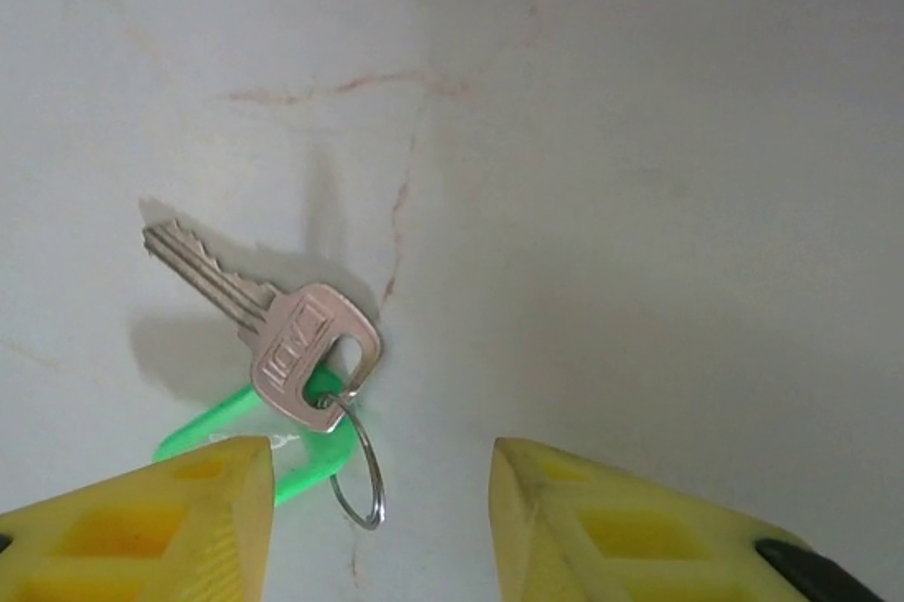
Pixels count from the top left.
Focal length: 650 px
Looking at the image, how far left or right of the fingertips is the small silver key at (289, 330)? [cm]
1.7 centimetres left.
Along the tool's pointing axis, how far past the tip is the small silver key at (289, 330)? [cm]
About 2.8 centimetres.
